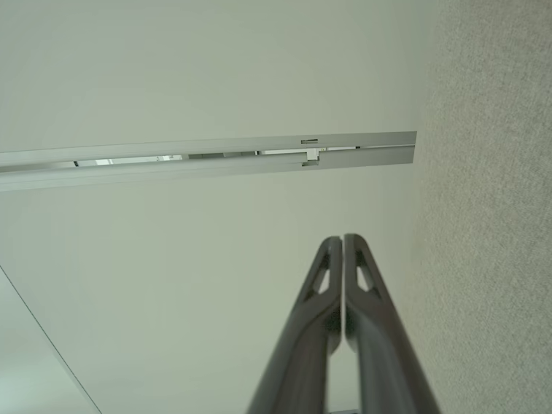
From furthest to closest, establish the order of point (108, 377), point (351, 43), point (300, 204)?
1. point (108, 377)
2. point (300, 204)
3. point (351, 43)

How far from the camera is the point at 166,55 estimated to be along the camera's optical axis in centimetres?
64.3

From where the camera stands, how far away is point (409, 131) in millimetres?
680

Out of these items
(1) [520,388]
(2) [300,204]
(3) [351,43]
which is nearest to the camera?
(1) [520,388]

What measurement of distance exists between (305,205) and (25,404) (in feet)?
3.396

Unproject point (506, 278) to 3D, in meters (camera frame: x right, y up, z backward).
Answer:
(0.155, -0.048, -0.223)

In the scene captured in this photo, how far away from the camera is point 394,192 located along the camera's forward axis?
0.746 metres

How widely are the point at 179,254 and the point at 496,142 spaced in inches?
28.14

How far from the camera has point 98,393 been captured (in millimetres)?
1077

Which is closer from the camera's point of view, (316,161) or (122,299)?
(316,161)

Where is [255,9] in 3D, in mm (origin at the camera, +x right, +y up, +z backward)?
(-32, 320, -601)

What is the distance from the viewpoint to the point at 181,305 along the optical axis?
90.0 centimetres

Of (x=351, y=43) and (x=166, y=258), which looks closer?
(x=351, y=43)

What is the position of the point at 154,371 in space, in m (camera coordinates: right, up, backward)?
(-0.327, -0.446, -1.022)

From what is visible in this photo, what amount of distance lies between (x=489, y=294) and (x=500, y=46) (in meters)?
0.174

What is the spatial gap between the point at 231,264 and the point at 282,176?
9.64 inches

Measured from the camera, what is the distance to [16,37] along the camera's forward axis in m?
0.645

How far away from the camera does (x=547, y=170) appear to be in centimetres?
18.0

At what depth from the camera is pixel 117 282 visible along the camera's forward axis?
0.874 m

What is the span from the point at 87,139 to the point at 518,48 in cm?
71.5

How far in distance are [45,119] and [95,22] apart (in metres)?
0.202

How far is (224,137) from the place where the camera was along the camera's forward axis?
706 mm

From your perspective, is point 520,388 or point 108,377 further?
point 108,377
